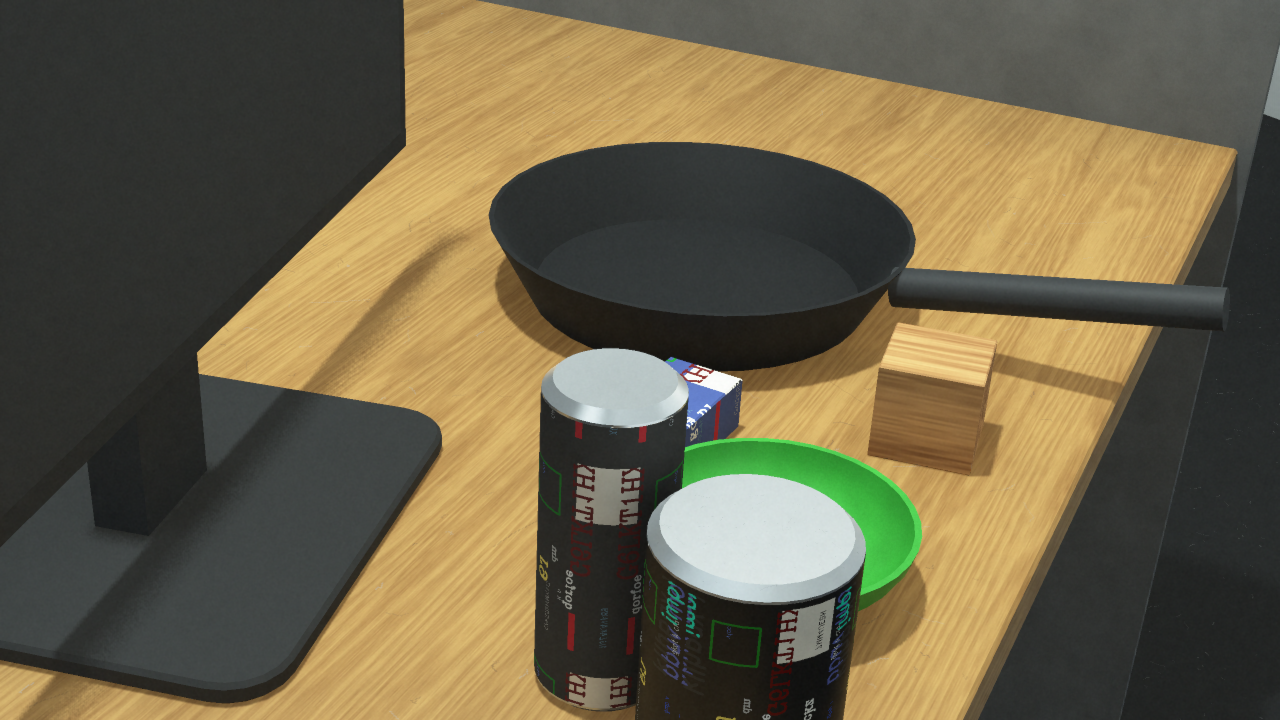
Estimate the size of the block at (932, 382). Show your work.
Real span ~ 6.7 cm
Edges: (918, 464), (942, 331)
Apparent span = sqrt((942 - 918)**2 + (464 - 331)**2) = 135 px
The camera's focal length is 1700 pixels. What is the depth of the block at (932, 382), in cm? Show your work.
Depth = focal length * real span / apparent span = 1700 * 6.7 / 135 = 84.4 cm
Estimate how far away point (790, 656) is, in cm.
55.4
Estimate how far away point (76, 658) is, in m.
0.650
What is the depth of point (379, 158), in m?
0.899
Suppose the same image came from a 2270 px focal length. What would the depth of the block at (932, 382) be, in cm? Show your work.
Depth = focal length * real span / apparent span = 2270 * 6.7 / 135 = 112.7 cm
